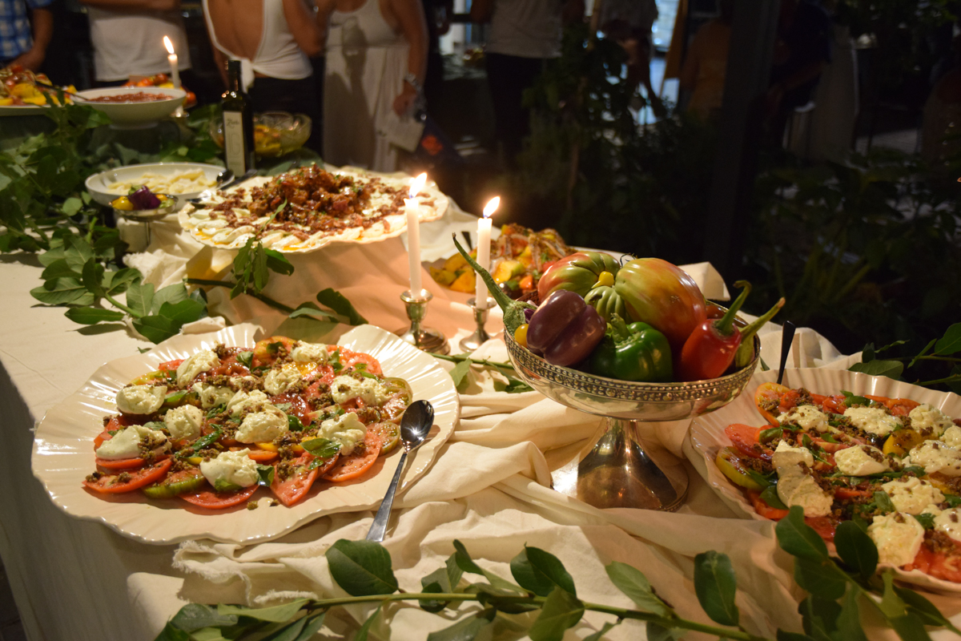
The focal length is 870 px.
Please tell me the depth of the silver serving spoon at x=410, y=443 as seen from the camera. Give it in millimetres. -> 889 millimetres
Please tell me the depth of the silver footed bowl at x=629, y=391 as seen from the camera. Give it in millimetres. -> 748 millimetres
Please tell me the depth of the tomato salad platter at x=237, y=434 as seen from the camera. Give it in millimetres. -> 887 millimetres
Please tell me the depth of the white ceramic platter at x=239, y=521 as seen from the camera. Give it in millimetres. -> 806 millimetres
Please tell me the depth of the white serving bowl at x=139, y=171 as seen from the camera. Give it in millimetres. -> 1614 millimetres
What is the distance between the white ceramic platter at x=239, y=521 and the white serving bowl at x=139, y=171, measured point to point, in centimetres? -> 101.8 centimetres
